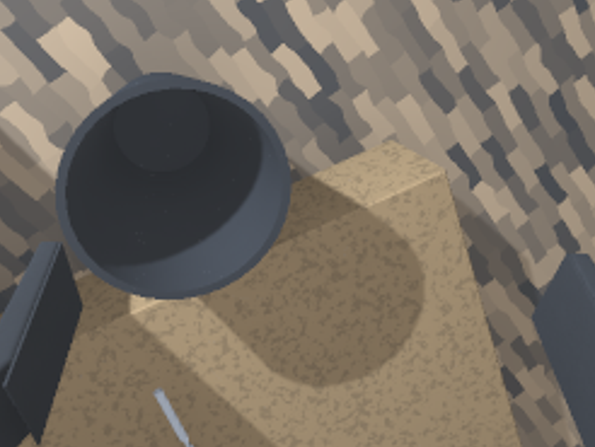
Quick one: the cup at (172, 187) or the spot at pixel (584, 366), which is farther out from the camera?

The cup at (172, 187)

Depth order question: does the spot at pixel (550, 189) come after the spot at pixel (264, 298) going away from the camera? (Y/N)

Y

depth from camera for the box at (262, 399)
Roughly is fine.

10 inches

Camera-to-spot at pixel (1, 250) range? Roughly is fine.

10 inches

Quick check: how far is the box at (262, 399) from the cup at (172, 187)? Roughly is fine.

4 inches

